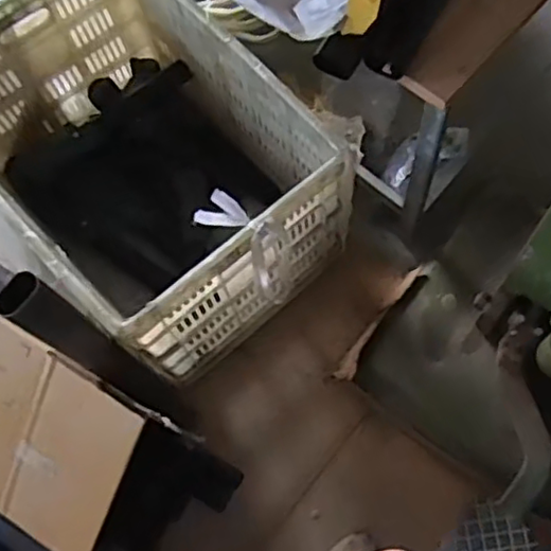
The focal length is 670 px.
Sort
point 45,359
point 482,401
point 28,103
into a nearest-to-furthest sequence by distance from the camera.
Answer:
point 45,359
point 482,401
point 28,103

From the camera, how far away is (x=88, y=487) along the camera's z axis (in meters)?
0.927

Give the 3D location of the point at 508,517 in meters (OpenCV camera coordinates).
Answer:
(0.426, 0.440, 1.169)

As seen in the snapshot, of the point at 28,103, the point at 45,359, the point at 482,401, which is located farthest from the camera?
the point at 28,103

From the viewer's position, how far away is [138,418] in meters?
0.869

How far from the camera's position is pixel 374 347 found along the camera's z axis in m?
1.334

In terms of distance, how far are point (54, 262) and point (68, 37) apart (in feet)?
1.943

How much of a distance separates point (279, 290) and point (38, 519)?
58.9 centimetres

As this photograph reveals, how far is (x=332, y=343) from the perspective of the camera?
55.94 inches

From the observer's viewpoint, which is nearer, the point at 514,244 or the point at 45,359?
the point at 45,359

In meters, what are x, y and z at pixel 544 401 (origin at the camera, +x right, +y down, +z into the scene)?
(0.517, 0.241, 1.221)

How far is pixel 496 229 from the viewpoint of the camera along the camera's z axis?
4.325ft

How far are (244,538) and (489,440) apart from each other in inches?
19.63

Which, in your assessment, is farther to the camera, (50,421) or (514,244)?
(514,244)

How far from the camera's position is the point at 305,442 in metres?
1.333

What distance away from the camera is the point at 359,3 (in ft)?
2.132

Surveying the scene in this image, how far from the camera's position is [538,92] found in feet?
3.832

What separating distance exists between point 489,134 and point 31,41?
36.52 inches

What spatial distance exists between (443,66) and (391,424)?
758 mm

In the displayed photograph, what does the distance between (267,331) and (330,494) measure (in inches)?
14.62

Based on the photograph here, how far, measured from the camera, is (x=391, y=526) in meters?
1.255

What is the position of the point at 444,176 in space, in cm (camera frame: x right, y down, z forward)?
(36.6, -21.1, 138.6)
